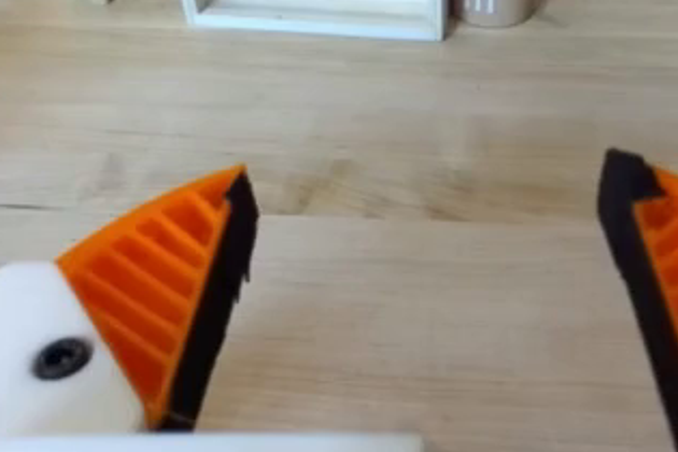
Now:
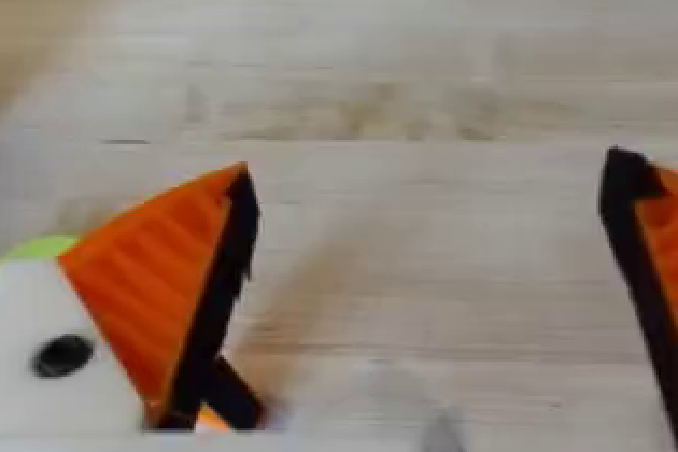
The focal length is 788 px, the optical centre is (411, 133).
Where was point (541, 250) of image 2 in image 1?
[527, 344]
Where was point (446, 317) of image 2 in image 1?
[402, 422]
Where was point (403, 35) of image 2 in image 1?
[367, 115]
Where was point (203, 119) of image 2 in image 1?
[120, 187]
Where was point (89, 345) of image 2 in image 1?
on the gripper
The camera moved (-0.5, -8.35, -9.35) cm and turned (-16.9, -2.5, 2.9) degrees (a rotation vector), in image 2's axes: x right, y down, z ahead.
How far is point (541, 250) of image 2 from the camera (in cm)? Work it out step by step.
In image 1: (527, 344)
Lens distortion: small
With the camera's turn undone = (527, 344) rotated by (16.9, 2.5, -2.9) degrees = (563, 101)
Parallax in y = 101 - 250 = -149 px
Pixels from centre = 101 - 133 = -32 px
Depth = (focal length · move down - pixels from centre · move ahead) / parallax = (788 · (-8.35) - (-32) · (-9.35)) / (-149) = (-6579.8 - 299.2) / (-149) = -6879 / (-149) = 46.2 cm
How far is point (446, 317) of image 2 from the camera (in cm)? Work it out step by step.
In image 1: (402, 422)
Lens distortion: small
With the camera's turn undone = (402, 422) rotated by (16.9, 2.5, -2.9) degrees = (444, 177)
Parallax in y = 177 - 317 = -140 px
Pixels from centre = 177 - 133 = 44 px
Depth = (focal length · move down - pixels from centre · move ahead) / parallax = (788 · (-8.35) - 44 · (-9.35)) / (-140) = (-6579.8 - (-411.4)) / (-140) = -6168.4 / (-140) = 44.1 cm
